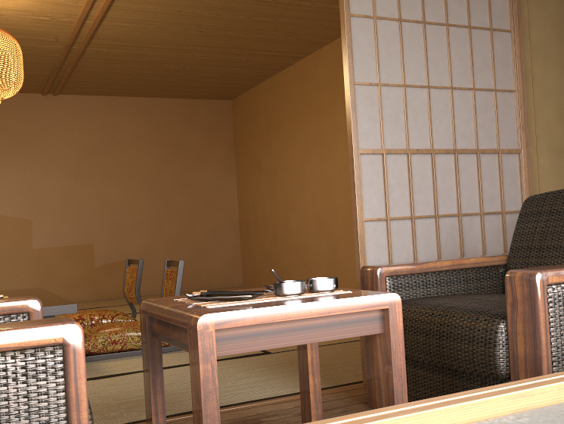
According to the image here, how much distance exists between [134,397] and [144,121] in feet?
19.9

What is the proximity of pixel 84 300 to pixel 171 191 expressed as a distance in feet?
5.66

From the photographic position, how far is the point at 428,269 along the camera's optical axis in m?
2.49

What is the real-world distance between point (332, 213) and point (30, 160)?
146 inches

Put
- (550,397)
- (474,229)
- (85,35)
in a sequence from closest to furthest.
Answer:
1. (550,397)
2. (474,229)
3. (85,35)

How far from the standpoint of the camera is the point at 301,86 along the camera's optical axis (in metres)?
7.19

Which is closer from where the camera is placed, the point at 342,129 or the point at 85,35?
the point at 85,35

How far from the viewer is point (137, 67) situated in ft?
23.2

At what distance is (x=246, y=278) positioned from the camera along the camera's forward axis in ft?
29.0

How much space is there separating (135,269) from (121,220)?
10.4 feet

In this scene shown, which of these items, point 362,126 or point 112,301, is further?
point 112,301

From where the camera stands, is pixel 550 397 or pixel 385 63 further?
pixel 385 63

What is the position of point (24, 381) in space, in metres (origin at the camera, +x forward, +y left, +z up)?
(1.18, 0.46, -0.30)

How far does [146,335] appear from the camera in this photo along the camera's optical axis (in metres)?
1.88

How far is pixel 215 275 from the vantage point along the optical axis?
881 centimetres

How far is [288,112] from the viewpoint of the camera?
24.6ft

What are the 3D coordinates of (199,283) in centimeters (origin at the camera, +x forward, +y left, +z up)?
(871, 108, -93)

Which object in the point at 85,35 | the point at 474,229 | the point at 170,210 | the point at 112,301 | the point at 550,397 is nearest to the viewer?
the point at 550,397

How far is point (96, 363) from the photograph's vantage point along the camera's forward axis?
3.78 meters

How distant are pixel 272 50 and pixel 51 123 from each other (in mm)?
3013

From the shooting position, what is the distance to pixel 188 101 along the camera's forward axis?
8.79 metres

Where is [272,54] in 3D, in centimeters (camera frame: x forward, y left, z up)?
(691, 10, 160)

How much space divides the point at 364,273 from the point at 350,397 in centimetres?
54
